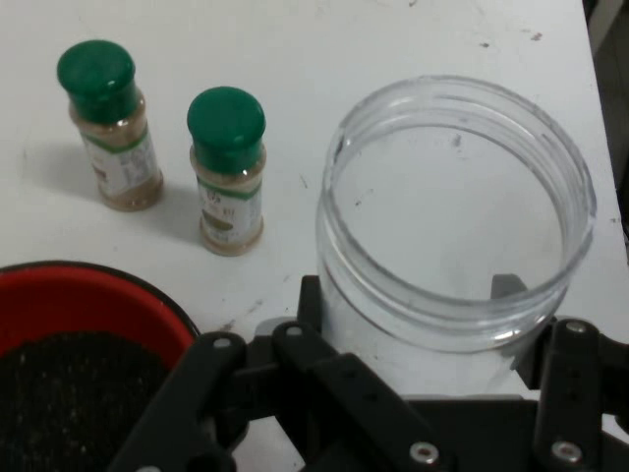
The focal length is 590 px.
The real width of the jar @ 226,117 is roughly 1.3 in.
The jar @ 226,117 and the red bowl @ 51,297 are 4.6 in apart.
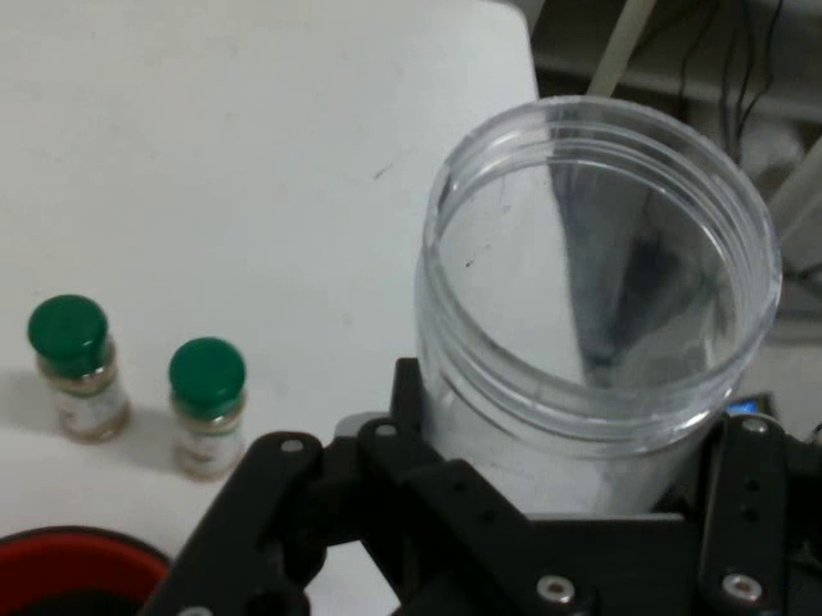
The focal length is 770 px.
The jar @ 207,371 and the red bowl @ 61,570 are 4.6 in apart.
